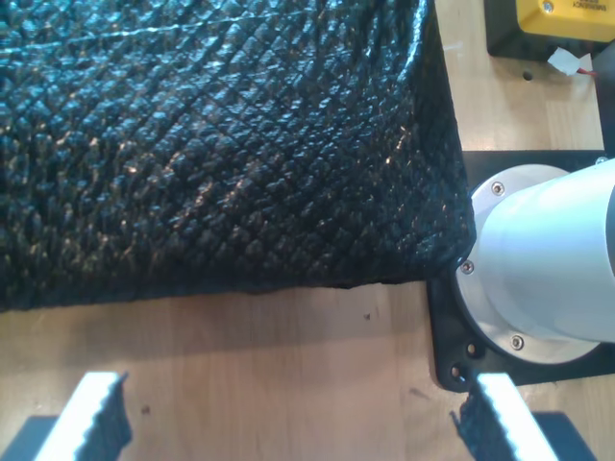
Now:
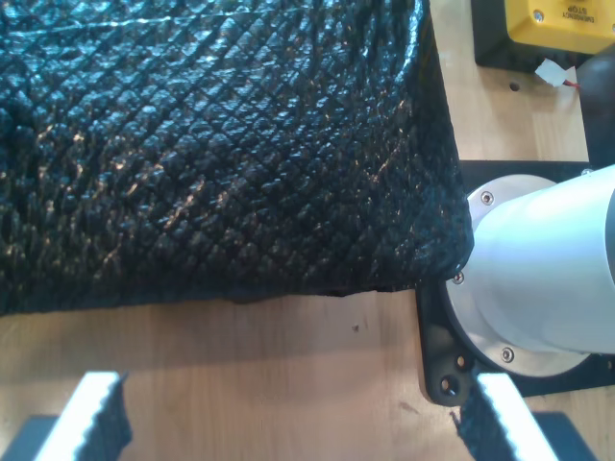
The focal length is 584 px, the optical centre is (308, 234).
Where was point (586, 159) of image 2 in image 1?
[601, 148]
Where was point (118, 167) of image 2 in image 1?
[131, 171]
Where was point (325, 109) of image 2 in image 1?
[328, 109]
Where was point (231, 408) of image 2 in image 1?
[246, 393]
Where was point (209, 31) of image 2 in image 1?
[216, 37]
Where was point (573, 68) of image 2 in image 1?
[588, 56]
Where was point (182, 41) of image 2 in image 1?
[189, 48]
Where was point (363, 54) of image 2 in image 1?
[366, 54]
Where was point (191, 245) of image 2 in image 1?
[201, 243]
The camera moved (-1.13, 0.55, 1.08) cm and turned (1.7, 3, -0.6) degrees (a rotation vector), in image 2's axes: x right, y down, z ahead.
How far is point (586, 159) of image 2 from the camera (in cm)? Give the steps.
Match in image 1: (601, 148)
Lens distortion: small
Without the rotation = (601, 148) rotated by (-1.7, -3, 0.6) degrees = (563, 170)
Parallax in x = 563 − 586 = -23 px
Pixels from centre = 563 − 308 = 255 px
Depth = (focal length × move right − pixels from centre × move ahead) ÷ parallax = (584 × (-1.13) − 255 × 1.08) ÷ (-23) = (-659.92 − 275.4) ÷ (-23) = -935.32 ÷ (-23) = 40.7 cm
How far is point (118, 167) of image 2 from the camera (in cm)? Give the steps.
Match in image 1: (131, 171)
Lens distortion: small
Without the rotation = (131, 171) rotated by (-1.7, -3, 0.6) degrees = (98, 186)
Parallax in x = 98 − 118 = -20 px
Pixels from centre = 98 − 308 = -210 px
Depth = (focal length × move right − pixels from centre × move ahead) ÷ parallax = (584 × (-1.13) − (-210) × 1.08) ÷ (-20) = (-659.92 − (-226.8)) ÷ (-20) = -433.12 ÷ (-20) = 21.7 cm
